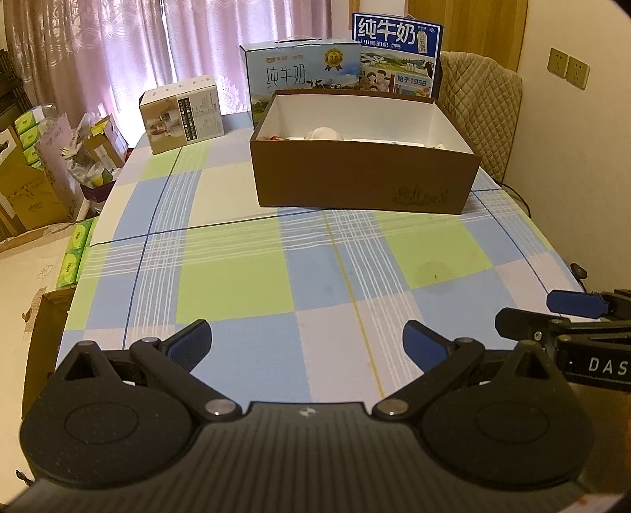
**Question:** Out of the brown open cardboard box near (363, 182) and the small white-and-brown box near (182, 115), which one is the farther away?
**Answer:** small white-and-brown box

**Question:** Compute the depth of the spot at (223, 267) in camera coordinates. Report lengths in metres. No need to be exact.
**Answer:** 0.38

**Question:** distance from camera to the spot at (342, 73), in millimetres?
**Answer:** 602

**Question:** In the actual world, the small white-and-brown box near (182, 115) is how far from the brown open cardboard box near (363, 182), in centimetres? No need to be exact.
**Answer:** 44

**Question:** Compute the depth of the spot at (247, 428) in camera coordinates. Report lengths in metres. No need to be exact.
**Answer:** 0.05

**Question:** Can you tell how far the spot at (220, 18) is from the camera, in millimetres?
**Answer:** 1088

